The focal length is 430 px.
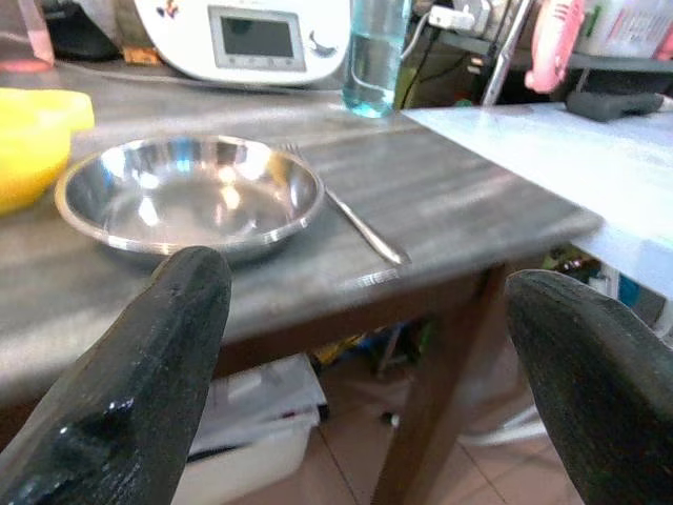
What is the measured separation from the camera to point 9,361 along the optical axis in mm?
191

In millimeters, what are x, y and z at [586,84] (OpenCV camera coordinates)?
(485, -325, 833)

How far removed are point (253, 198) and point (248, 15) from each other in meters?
0.364

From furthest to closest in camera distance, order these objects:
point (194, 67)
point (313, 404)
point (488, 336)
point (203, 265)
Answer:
point (313, 404)
point (194, 67)
point (488, 336)
point (203, 265)

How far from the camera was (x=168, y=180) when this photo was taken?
31.6cm

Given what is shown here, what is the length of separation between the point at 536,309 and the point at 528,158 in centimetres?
48.2

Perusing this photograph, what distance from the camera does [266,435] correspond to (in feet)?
2.372

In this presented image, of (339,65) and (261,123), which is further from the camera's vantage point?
(339,65)

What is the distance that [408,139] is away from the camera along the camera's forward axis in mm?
516

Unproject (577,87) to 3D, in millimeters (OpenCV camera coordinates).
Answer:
(452, -308, 804)

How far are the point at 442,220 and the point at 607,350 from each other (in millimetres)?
290

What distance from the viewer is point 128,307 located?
72 millimetres

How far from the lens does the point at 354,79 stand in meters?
0.546

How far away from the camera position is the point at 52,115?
28.5cm

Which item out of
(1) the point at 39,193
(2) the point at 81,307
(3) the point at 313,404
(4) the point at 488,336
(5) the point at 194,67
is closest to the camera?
(2) the point at 81,307

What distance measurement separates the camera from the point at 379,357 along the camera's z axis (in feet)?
3.449

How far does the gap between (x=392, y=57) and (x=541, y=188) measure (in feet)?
0.807

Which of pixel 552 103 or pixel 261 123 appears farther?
pixel 552 103

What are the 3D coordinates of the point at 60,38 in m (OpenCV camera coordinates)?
(-0.383, -0.290, 0.580)

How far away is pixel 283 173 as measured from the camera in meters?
0.334

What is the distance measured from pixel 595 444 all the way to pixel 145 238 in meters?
0.266

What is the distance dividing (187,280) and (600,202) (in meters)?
0.450

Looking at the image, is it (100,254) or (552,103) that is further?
(552,103)
